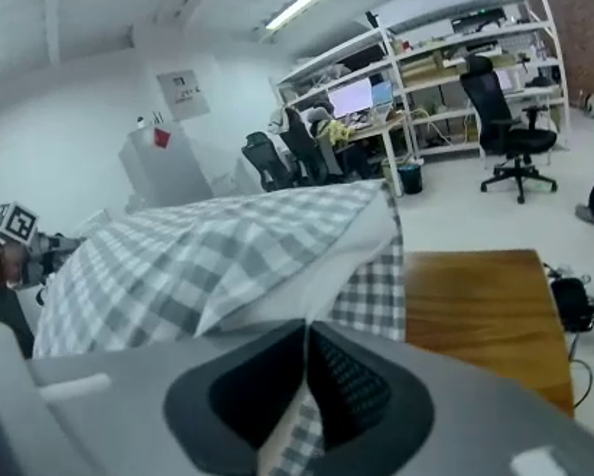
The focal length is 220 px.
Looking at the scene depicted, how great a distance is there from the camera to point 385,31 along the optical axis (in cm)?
168.3

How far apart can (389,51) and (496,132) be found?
1.550 metres

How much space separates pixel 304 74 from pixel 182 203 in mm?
2701

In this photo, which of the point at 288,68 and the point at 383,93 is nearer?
the point at 383,93

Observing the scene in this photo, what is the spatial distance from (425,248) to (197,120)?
2447 mm

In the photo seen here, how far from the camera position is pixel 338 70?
125.99 inches

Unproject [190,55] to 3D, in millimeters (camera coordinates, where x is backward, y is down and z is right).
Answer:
(-1886, -2034, -1283)

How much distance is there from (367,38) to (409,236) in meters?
2.409

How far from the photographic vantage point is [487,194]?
1.354 meters

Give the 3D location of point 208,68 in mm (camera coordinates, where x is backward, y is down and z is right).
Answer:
(-2079, -1973, -1099)

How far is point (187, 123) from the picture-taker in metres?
1.984

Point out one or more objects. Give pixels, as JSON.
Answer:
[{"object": "white pillow", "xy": [270, 297]}]

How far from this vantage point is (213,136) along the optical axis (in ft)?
7.296

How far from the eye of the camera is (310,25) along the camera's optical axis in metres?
2.432

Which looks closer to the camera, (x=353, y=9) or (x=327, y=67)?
(x=353, y=9)

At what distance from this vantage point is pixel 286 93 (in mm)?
2910

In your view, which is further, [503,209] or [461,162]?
[461,162]

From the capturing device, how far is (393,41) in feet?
5.698
